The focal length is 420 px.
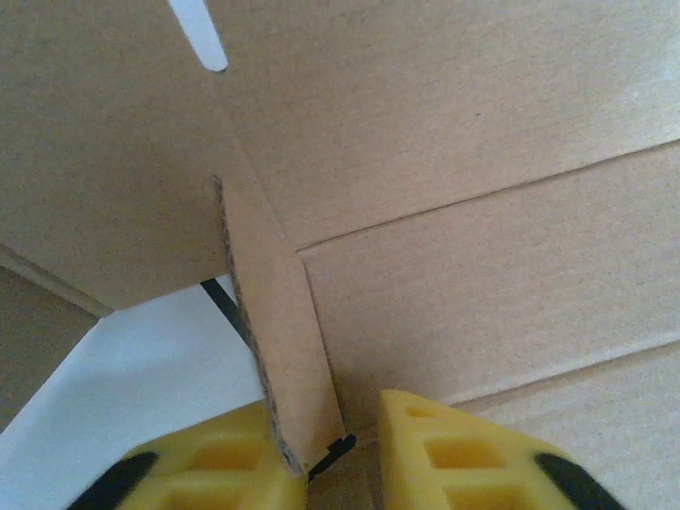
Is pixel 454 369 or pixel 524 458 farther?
pixel 454 369

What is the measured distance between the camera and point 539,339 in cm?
9.9

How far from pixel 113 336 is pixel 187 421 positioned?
31 millimetres

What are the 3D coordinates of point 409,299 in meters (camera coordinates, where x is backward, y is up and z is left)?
(-0.104, -0.010, -0.018)

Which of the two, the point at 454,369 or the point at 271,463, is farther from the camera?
the point at 454,369

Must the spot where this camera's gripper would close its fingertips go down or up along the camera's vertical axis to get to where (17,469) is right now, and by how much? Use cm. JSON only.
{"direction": "down", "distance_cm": 1.8}

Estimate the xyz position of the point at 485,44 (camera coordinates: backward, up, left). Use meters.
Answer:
(-0.065, 0.033, -0.023)

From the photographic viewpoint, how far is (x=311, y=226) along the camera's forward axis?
0.322 feet

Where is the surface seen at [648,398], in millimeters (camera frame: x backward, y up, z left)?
(-93, -32, -69)

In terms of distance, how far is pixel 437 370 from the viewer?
99mm

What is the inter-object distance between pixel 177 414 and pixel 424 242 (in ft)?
0.243

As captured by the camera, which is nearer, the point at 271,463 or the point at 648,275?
the point at 271,463

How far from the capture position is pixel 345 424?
0.318ft

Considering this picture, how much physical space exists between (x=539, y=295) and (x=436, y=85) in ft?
0.194

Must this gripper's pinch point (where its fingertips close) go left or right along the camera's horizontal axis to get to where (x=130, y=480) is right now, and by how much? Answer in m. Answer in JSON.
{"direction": "left", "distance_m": 0.030}

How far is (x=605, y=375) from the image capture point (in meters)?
0.095

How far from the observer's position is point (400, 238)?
0.105 m

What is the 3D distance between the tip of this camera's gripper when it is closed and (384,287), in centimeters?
3.1

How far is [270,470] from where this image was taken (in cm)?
6.0

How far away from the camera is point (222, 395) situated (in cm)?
10.3

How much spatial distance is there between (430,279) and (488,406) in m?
0.032

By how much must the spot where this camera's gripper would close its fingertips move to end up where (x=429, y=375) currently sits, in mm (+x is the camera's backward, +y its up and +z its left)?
(-5, 6, -20)

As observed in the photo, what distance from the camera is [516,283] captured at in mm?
102

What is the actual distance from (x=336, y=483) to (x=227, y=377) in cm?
3.6

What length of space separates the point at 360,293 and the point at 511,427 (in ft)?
0.150
